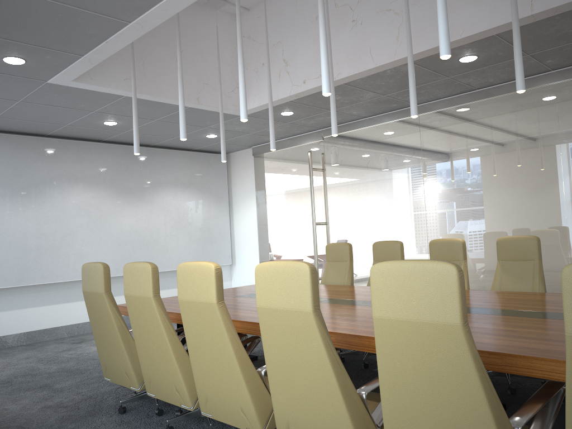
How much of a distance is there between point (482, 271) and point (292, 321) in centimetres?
537

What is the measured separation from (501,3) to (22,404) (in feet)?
20.4

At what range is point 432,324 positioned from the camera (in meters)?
2.07

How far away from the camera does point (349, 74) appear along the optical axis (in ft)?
20.3

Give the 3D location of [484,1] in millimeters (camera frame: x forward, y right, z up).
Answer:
(4990, 1995, 2141)

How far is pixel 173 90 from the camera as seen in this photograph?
679 cm

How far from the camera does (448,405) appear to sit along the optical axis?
213 cm

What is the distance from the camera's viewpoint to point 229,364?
3196mm

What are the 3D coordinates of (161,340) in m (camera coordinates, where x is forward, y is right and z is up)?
(3.73, -0.94, -0.95)

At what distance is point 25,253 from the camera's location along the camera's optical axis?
8.08 meters

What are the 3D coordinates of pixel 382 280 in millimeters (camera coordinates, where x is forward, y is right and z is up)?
(2243, 436, -300)

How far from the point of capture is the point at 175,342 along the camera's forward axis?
3713 mm

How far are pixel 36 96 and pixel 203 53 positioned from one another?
7.66 feet

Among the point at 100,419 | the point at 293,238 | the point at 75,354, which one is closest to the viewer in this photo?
the point at 100,419

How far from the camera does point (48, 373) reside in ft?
20.3

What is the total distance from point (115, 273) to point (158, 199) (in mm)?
1702

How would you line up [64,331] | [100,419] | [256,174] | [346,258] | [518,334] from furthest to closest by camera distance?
1. [256,174]
2. [64,331]
3. [346,258]
4. [100,419]
5. [518,334]

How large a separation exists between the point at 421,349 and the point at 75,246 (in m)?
7.80

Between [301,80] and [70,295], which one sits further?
[70,295]

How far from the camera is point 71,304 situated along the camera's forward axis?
8745 millimetres

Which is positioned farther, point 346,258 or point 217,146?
point 217,146

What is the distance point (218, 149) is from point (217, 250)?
2.20m

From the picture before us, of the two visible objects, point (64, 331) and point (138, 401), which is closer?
point (138, 401)
